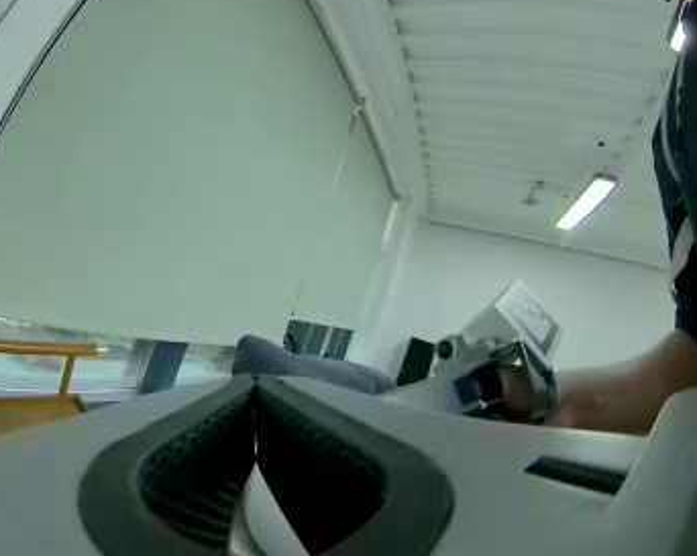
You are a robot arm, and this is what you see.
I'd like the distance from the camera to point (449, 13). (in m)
Maybe 1.615 meters.
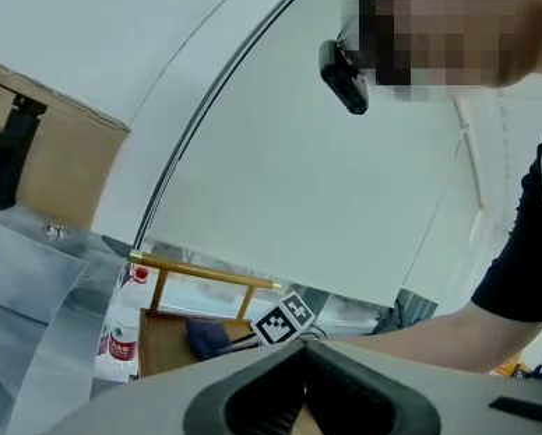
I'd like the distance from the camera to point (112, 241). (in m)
Maybe 0.354 meters.
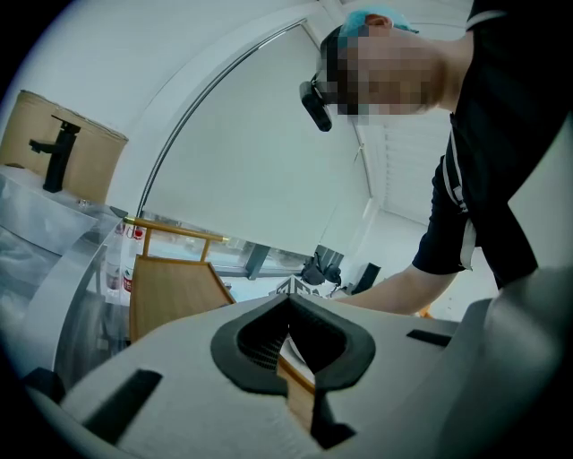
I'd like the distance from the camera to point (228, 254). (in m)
Maybe 1.225 meters.
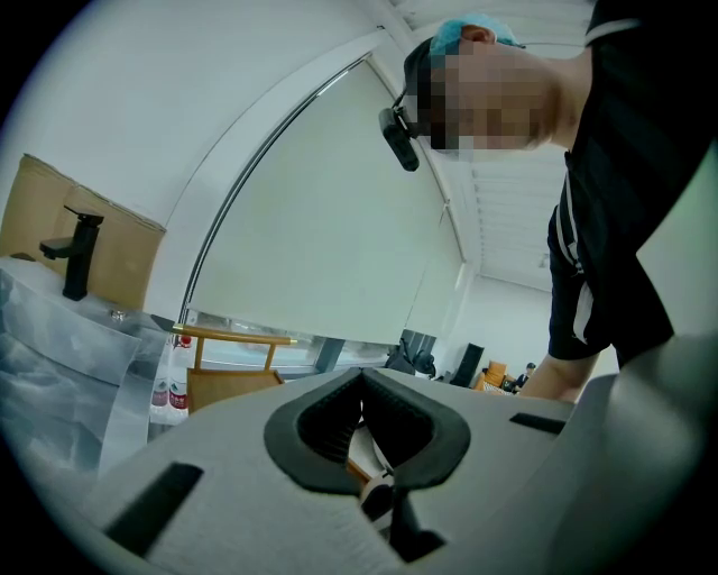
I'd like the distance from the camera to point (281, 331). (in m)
Maybe 0.806 meters.
